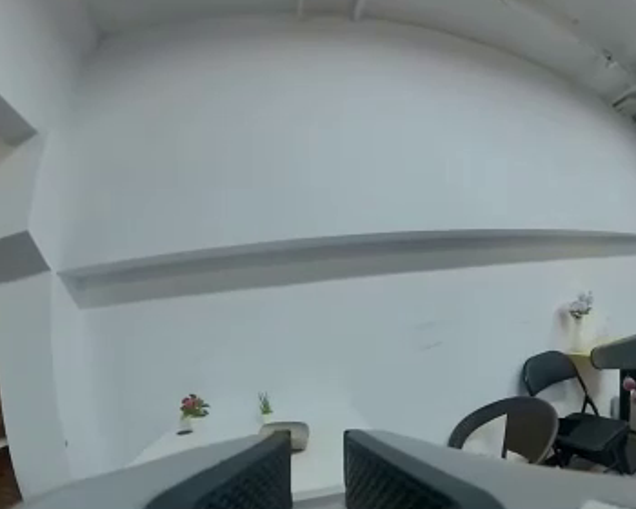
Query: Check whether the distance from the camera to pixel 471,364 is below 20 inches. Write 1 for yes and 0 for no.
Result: 0
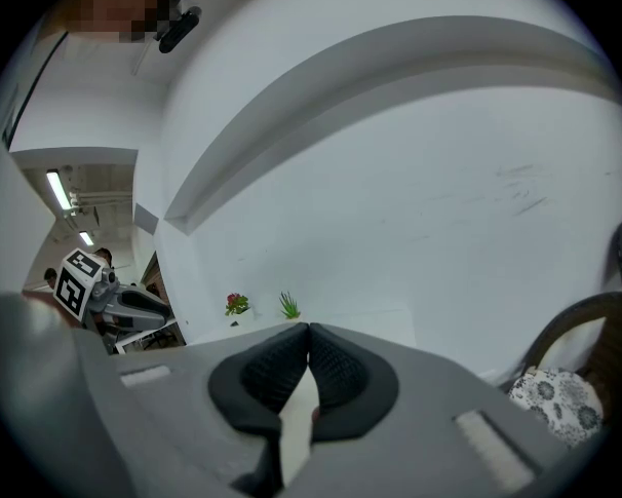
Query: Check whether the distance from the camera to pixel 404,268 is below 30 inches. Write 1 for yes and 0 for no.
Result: 1
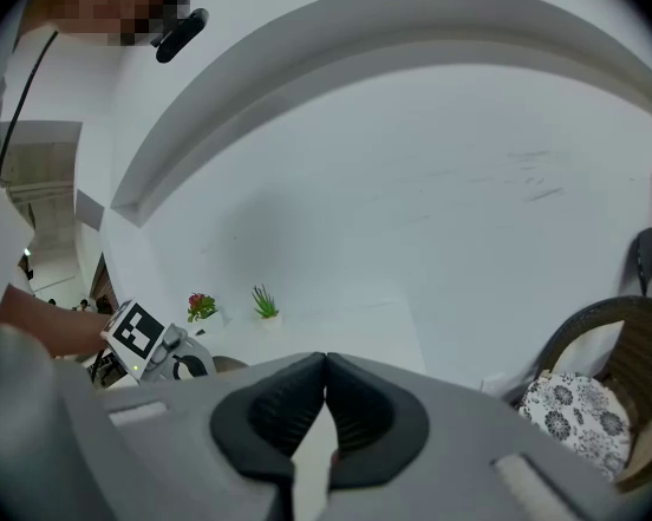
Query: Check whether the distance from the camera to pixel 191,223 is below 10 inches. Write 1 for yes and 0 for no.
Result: 0
